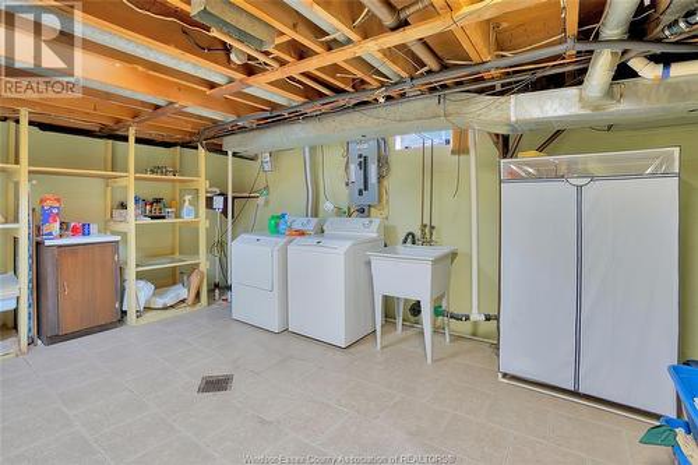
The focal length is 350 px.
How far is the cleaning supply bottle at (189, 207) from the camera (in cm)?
453.5
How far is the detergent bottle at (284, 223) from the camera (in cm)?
428.3
